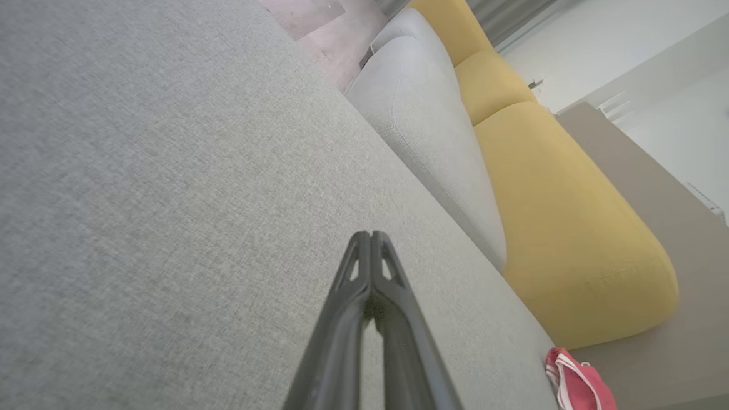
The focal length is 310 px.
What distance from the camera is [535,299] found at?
80.2 cm

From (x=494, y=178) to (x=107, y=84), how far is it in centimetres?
127.2

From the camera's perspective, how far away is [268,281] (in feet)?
0.559

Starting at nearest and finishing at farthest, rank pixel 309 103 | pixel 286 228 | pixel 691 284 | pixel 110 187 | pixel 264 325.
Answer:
1. pixel 110 187
2. pixel 264 325
3. pixel 286 228
4. pixel 309 103
5. pixel 691 284

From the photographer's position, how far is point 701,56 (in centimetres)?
151.3

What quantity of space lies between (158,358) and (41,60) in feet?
0.486

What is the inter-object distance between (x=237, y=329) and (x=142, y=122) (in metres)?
0.119

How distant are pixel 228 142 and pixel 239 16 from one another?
6.88 inches

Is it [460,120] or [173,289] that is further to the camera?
[460,120]

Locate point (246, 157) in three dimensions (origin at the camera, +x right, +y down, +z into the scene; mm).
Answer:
(-77, -31, 201)

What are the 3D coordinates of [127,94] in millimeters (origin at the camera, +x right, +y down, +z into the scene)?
(-127, -59, 162)

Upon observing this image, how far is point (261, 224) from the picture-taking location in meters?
0.185

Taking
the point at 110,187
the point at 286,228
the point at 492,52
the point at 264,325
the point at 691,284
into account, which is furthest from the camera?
the point at 492,52

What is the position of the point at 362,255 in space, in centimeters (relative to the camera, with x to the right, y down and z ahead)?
(0.0, 1.5, 8.9)

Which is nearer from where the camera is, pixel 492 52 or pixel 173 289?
pixel 173 289

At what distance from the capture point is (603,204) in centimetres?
84.8

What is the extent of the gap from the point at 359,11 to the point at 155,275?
2813mm

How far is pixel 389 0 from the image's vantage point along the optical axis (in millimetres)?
3298

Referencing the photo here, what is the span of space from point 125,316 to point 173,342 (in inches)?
0.85

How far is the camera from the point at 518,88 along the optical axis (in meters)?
1.691

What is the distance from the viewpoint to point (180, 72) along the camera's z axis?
19.8 cm

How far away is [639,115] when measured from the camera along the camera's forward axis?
5.641 ft

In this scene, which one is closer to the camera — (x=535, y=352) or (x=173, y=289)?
(x=173, y=289)
